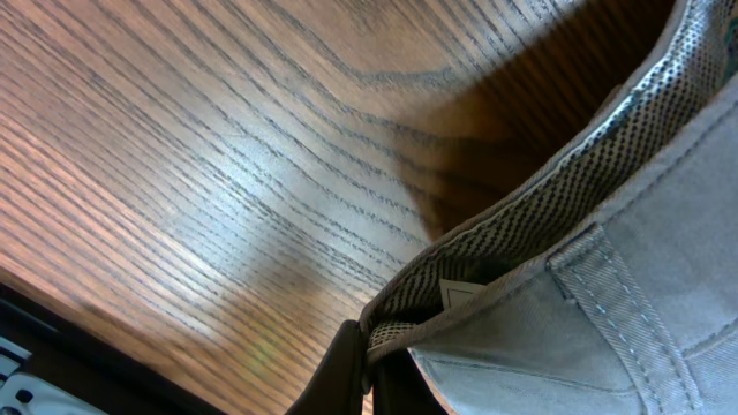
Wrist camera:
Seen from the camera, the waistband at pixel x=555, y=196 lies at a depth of 0.096 metres.
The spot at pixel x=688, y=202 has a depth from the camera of 0.078 metres.
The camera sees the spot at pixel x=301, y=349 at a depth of 0.179 metres.
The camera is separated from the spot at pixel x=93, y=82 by 0.127 metres.
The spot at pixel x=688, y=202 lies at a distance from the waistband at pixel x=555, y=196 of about 0.026 metres.
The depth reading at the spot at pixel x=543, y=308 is 0.084 metres.
